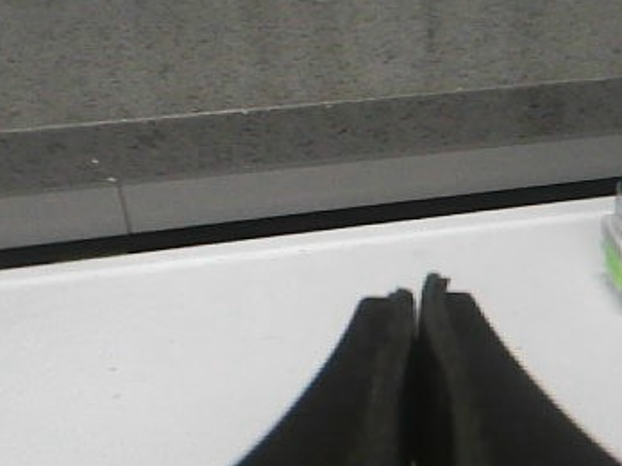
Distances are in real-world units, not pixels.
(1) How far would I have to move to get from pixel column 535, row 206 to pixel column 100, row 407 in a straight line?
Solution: 296 millimetres
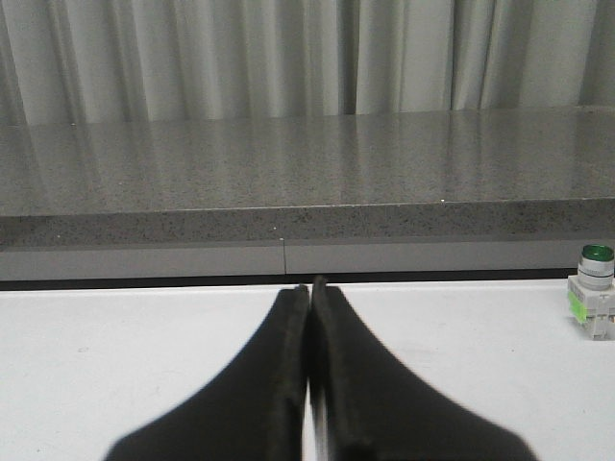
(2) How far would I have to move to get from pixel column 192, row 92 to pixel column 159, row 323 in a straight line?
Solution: 760 millimetres
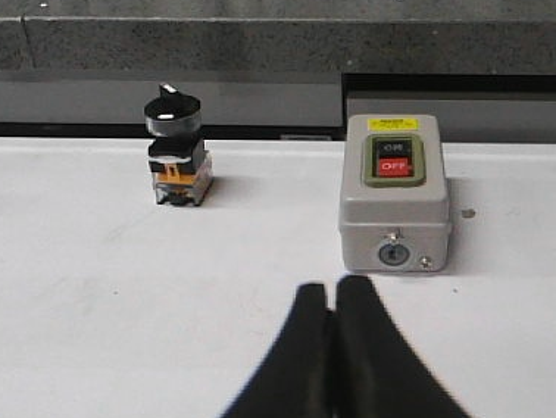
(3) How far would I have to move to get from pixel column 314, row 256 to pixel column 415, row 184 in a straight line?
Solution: 75 millimetres
